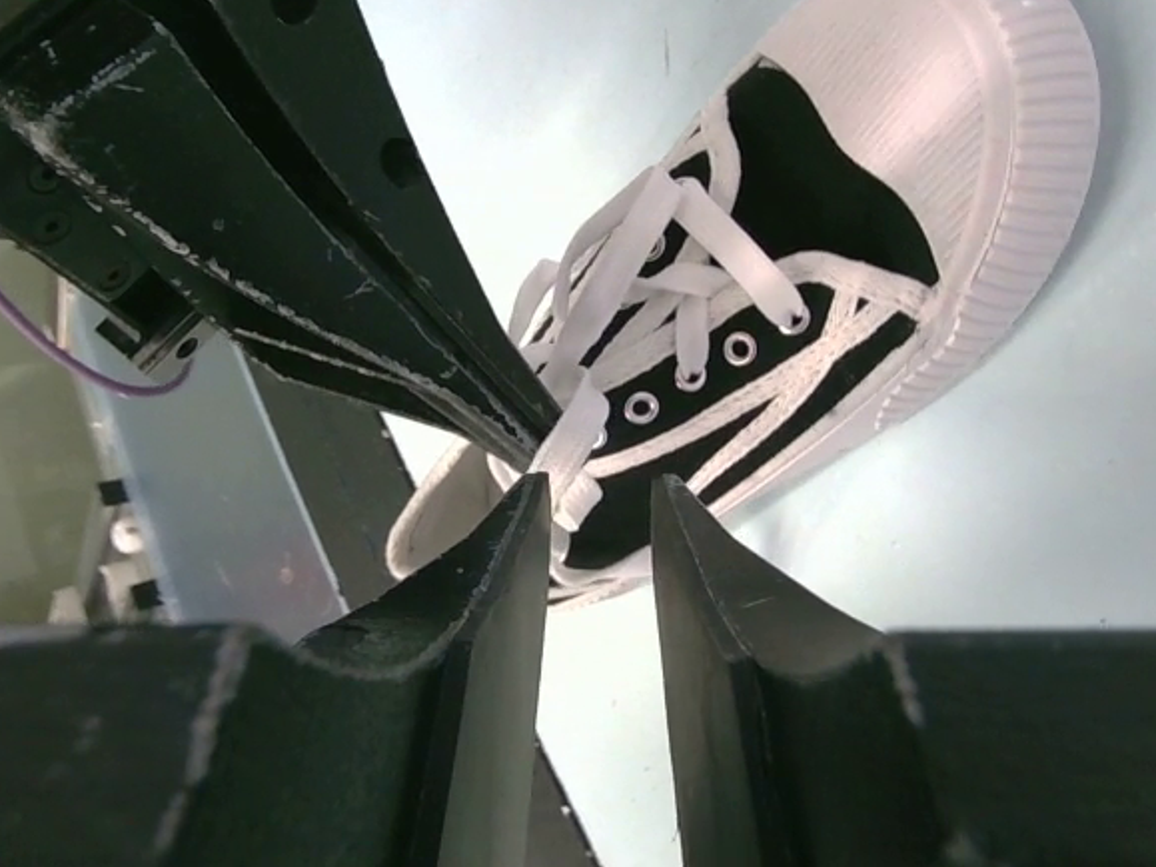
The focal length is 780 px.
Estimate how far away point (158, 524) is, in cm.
76.5
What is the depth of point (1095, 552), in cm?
19.3
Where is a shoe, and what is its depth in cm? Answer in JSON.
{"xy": [861, 212], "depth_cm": 18.4}
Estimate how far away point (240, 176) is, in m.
0.12
